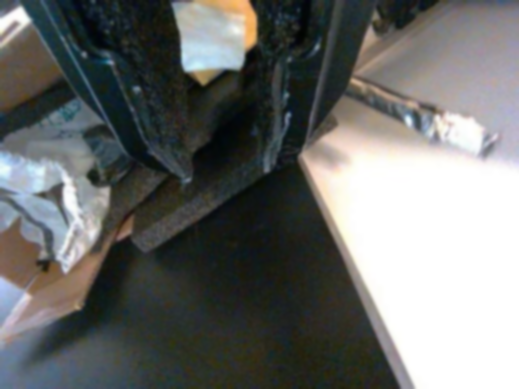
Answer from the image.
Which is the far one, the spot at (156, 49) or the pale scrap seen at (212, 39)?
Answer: The pale scrap seen at (212, 39)
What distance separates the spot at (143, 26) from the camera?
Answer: 6.7 cm
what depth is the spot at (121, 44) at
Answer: 6.1 cm
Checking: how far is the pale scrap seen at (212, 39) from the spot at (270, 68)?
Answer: 35.0 cm
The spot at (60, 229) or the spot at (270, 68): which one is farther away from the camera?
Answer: The spot at (60, 229)
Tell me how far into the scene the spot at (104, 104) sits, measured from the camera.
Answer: 6.7 cm
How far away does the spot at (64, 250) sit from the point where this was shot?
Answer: 37.9 cm
